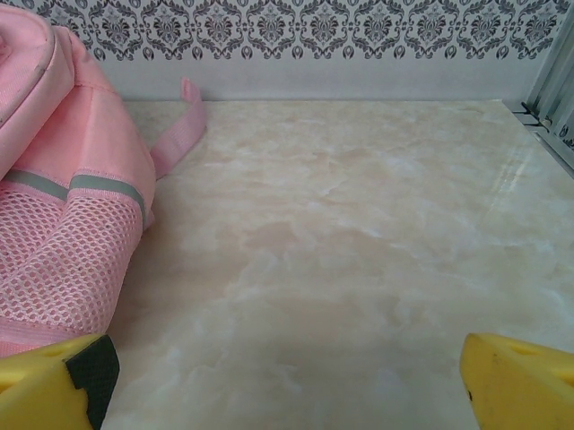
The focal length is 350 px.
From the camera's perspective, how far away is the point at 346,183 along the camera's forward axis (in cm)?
29.9

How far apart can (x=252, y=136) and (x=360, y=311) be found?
8.53 inches

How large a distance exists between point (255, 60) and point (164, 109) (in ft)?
0.403

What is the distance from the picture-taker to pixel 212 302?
215 millimetres

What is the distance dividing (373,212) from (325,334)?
11.1 cm

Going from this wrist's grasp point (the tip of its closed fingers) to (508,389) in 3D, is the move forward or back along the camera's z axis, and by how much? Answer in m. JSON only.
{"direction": "back", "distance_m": 0.018}

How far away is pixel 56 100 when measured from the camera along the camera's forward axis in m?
0.203

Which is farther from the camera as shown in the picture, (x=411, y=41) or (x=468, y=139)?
(x=411, y=41)

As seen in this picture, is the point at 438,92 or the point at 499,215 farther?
the point at 438,92

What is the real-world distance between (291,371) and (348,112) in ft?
0.966

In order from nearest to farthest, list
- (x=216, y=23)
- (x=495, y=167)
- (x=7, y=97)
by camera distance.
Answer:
(x=7, y=97) → (x=495, y=167) → (x=216, y=23)

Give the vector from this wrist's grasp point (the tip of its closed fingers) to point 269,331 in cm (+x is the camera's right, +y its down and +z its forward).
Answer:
(-1.1, 2.9, 10.7)

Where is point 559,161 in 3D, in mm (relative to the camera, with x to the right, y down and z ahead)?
(251, -53, 322)

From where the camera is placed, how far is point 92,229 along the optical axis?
17.2 cm

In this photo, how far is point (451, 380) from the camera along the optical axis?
0.179 metres

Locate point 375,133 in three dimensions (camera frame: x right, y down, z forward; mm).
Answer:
(90, -88, 359)

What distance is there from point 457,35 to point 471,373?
0.421 meters

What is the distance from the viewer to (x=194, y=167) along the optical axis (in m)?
0.318

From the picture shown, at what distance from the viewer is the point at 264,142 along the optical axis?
0.347 meters

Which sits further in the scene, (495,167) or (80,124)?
(495,167)

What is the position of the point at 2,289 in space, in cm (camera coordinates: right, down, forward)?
(-11.9, 3.0, 14.6)

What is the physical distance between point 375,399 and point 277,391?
4.8cm

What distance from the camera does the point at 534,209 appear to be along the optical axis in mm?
272

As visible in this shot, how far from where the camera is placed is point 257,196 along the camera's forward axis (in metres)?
0.287

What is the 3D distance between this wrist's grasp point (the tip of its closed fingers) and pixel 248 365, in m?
0.104

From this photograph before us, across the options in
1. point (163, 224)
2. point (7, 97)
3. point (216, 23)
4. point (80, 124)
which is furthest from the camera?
point (216, 23)

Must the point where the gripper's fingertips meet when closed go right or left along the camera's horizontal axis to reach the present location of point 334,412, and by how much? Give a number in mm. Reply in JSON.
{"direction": "right", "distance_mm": 22}
